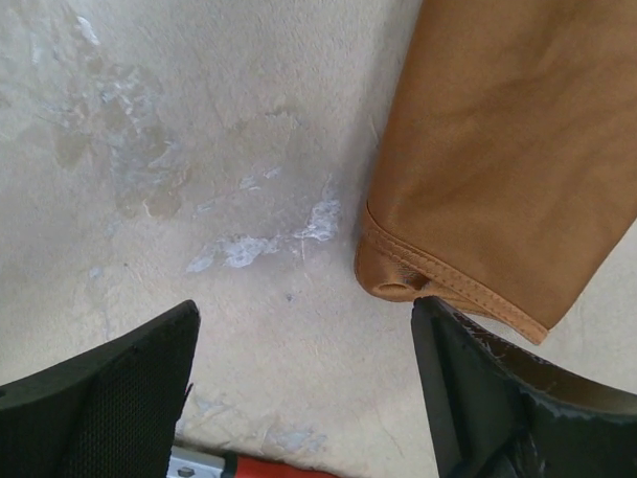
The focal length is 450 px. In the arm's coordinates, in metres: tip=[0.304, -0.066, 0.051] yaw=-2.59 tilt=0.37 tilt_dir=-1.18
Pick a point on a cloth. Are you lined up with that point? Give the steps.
Cloth: pixel (571, 72)
Spot straight below the gripper: (310, 244)
Gap right in the picture ≈ 0.084 m
Gap up in the picture ≈ 0.072 m
Picture right, in the arm's axes = (cos(yaw), sin(yaw)) = (cos(-2.59), sin(-2.59)) = (-0.852, -0.524)
Picture up, in the arm's axes = (-sin(yaw), cos(yaw)) = (0.524, -0.852)
Move = gap right × picture right + gap up × picture up = 0.084 × (-0.852, -0.524) + 0.072 × (0.524, -0.852) = (-0.034, -0.105) m
Target = tip + move = (0.304, -0.066) + (-0.034, -0.105) = (0.270, -0.171) m
Length of the move = √((-0.034)² + (-0.105)²) = 0.110 m
Lined up (within 0.02 m)? 0.110 ≥ 0.02, so no
